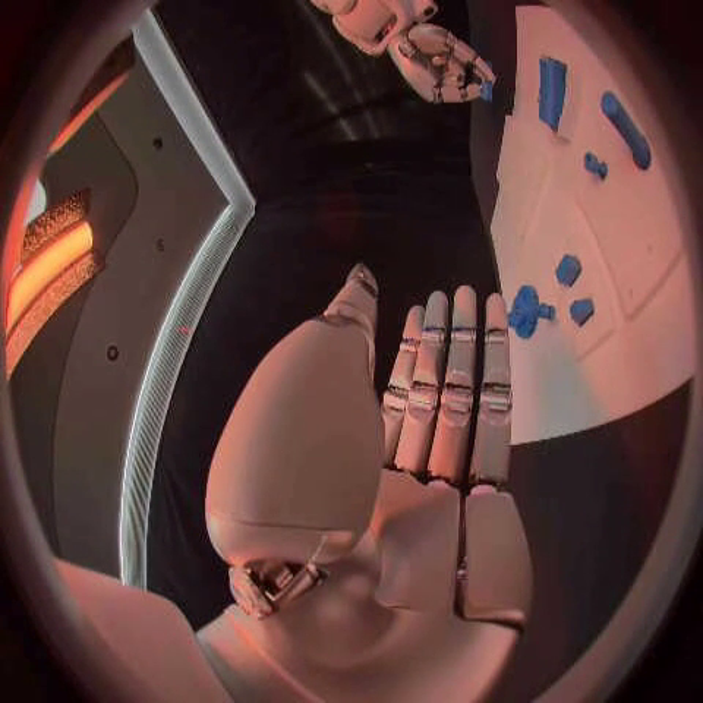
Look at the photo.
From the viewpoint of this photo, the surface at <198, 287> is 123.6 centimeters away.
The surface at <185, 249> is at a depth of 113.7 centimeters.
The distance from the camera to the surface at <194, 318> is 121.8 centimeters.
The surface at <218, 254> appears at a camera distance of 135.1 centimeters.
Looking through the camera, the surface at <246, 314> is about 102.0 centimeters away.
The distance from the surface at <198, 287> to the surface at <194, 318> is 19.7 centimeters.
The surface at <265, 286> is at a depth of 103.3 centimeters.
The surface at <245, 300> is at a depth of 107.1 centimeters.
